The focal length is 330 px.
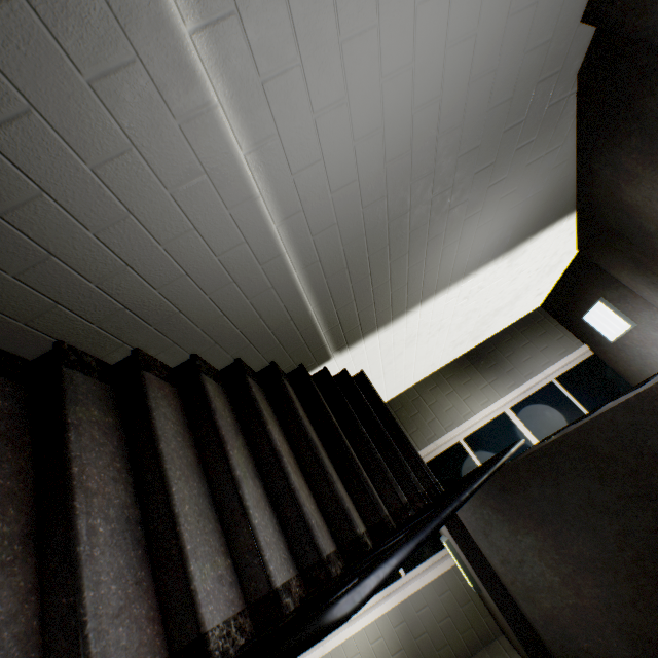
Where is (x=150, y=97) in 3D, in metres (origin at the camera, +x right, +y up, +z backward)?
(-0.58, 0.75, -1.06)

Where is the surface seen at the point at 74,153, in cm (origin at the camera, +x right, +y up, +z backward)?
(-83, 57, -107)

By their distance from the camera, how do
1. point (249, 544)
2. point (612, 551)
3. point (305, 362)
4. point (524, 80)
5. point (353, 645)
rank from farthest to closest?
point (353, 645) → point (305, 362) → point (612, 551) → point (524, 80) → point (249, 544)

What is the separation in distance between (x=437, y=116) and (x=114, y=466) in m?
2.25

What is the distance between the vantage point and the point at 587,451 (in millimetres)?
1926

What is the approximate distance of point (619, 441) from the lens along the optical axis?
70.2 inches

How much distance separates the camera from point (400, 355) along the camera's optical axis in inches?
159

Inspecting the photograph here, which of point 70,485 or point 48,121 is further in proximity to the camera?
point 70,485

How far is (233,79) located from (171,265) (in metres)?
0.82

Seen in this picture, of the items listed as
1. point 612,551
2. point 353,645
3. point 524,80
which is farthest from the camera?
point 353,645

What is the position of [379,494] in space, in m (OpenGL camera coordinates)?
(0.41, -1.32, -2.63)

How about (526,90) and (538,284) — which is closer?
(526,90)

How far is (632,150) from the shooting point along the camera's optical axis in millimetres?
2068

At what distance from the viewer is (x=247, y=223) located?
159 centimetres

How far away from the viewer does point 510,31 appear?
1.51 metres

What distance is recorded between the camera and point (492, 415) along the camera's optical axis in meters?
5.11

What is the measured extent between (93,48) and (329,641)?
5678mm

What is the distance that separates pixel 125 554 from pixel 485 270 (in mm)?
3540

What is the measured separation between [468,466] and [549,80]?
4.64 meters

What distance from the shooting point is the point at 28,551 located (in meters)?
1.11

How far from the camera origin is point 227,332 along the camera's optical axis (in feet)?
6.96

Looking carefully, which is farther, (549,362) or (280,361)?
(549,362)

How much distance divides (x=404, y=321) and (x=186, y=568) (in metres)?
2.66
